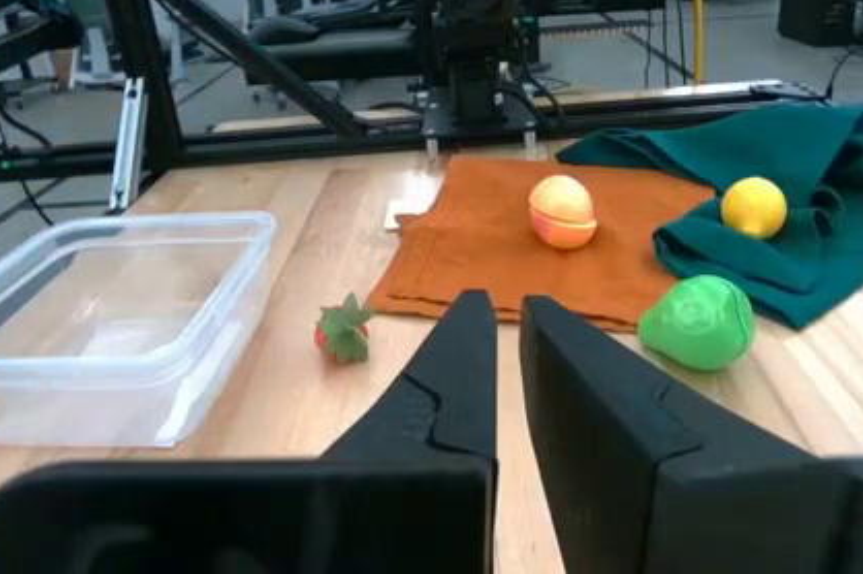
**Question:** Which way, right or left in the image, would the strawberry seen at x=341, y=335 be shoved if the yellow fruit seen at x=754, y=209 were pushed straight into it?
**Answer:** left

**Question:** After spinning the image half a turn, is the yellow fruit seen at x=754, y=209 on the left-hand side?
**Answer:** yes

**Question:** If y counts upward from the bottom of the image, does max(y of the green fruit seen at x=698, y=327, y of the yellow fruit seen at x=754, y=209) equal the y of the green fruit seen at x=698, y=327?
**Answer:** no

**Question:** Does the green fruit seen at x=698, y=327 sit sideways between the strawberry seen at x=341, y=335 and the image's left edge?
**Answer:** no

